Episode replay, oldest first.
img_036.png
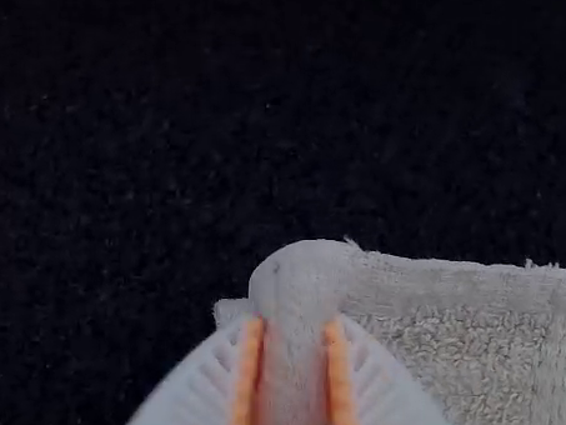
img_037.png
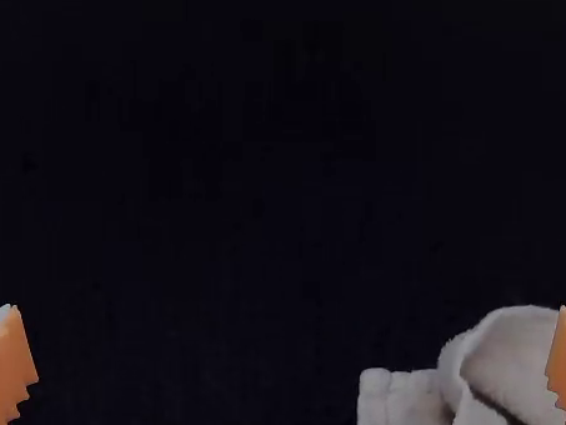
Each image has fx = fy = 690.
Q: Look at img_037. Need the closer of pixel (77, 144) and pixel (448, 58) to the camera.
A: pixel (77, 144)
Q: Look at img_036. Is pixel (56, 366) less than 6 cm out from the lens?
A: No
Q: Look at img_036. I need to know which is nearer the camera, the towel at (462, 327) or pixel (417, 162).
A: towel at (462, 327)
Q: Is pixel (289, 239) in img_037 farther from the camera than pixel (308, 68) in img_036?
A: Yes
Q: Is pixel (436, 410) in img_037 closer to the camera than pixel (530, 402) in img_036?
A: No
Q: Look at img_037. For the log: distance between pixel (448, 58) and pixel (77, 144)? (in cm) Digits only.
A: 27.7
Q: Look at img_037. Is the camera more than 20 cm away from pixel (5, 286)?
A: Yes
